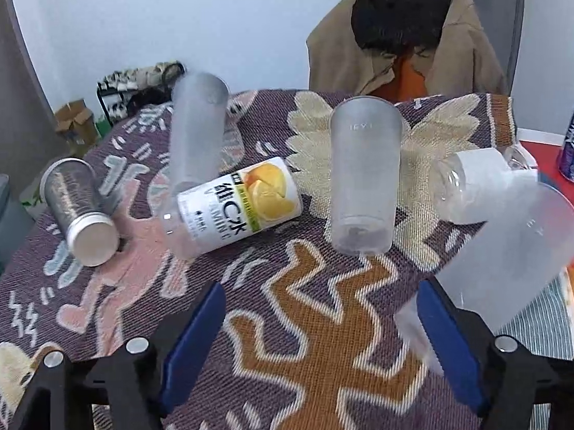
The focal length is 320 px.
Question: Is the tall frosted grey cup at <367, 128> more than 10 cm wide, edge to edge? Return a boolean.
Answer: false

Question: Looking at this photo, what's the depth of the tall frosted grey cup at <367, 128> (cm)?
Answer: Around 31.2 cm.

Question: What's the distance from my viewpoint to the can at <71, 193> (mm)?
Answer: I'd say 284 mm.

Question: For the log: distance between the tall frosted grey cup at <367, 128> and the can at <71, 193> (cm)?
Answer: 34.1 cm or so.

